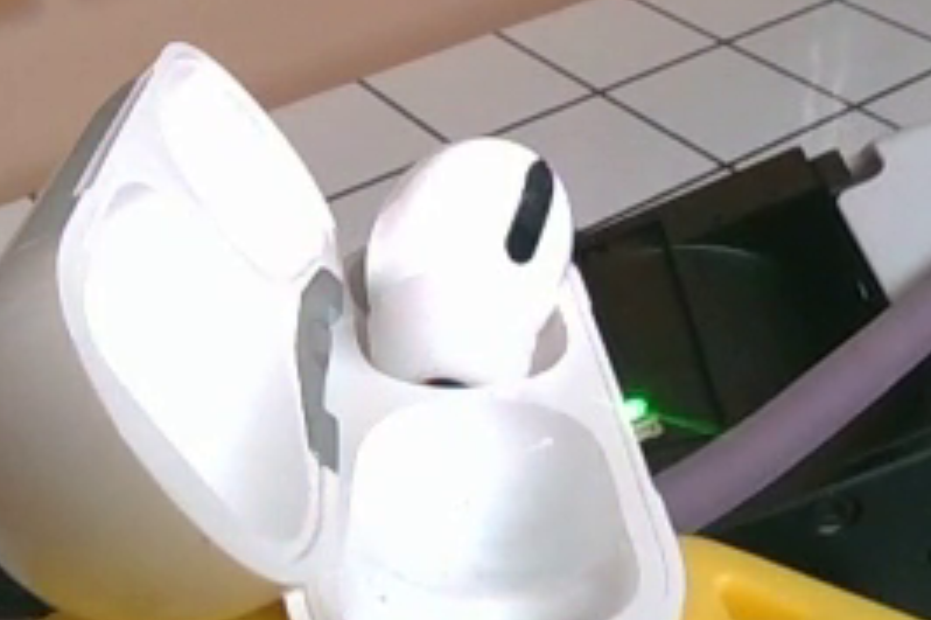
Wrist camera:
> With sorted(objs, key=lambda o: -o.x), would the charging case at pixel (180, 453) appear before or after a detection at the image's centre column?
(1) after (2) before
(1)
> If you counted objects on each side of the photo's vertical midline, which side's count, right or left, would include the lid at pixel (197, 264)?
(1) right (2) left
(2)
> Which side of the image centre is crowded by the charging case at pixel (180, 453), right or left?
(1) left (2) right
(1)
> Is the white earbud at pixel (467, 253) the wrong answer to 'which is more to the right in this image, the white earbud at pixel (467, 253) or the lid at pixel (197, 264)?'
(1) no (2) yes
(1)
